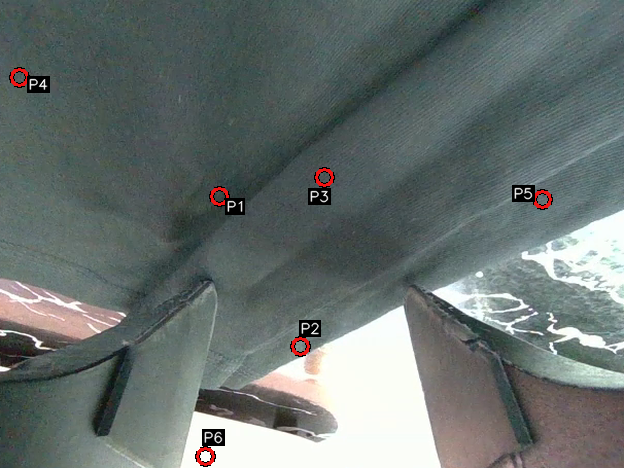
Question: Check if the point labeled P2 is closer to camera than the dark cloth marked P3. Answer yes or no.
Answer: no

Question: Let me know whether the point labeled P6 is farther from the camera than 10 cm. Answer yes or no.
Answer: yes

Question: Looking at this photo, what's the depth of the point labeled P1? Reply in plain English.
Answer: The point labeled P1 sits about 13.4 cm away.

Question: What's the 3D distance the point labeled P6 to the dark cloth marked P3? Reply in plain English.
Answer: The distance is about 26.8 cm.

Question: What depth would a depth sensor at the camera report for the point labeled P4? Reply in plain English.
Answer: 10.8 cm.

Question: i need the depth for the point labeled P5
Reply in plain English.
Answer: I'd say 12.1 cm.

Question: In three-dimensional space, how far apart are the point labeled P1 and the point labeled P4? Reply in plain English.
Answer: They're about 6.2 cm apart.

